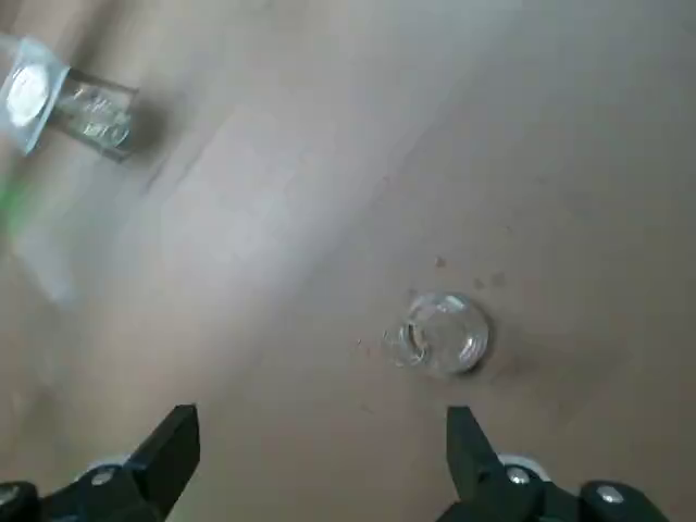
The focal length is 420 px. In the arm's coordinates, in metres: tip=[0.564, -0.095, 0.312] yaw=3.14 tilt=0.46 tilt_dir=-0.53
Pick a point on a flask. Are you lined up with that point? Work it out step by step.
Flask: pixel (440, 332)
Where the gripper would land: (459, 343)
Gap right in the picture ≈ -0.019 m
Gap up in the picture ≈ 0.011 m
Picture right, in the arm's axes = (cos(yaw), sin(yaw)) = (cos(3.14), sin(3.14)) = (-1.000, 0.002)
Picture up, in the arm's axes = (-sin(yaw), cos(yaw)) = (-0.002, -1.000)
Move = gap right · picture right + gap up · picture up = -0.019 · (-1.000, 0.002) + 0.011 · (-0.002, -1.000) = (0.019, -0.011) m
Goal = tip + move = (0.564, -0.095) + (0.019, -0.011) = (0.583, -0.106) m
Length of the move = √(0.019² + (-0.011)²) = 0.022 m
Lined up (within 0.02 m)? 0.022 ≥ 0.02, so no
